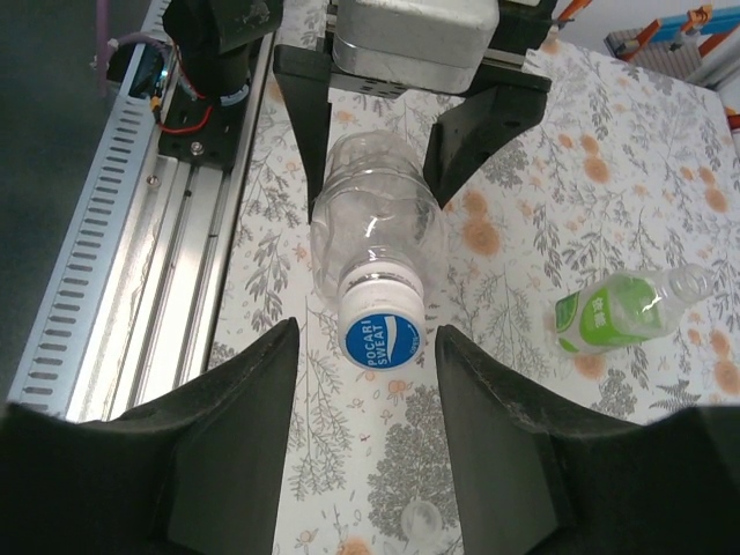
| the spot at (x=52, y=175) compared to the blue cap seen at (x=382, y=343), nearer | the blue cap seen at (x=382, y=343) |
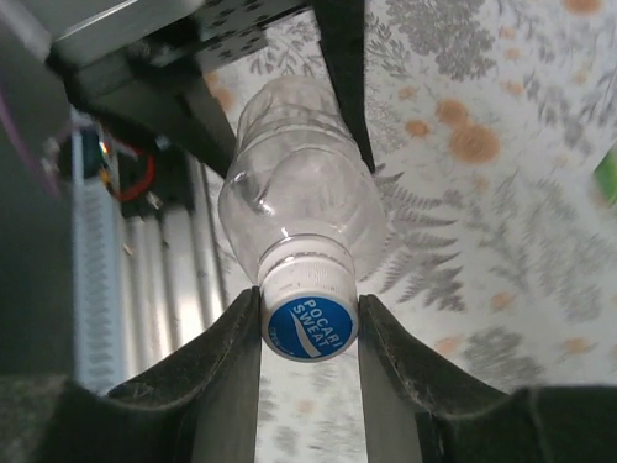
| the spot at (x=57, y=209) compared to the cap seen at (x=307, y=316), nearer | the cap seen at (x=307, y=316) |
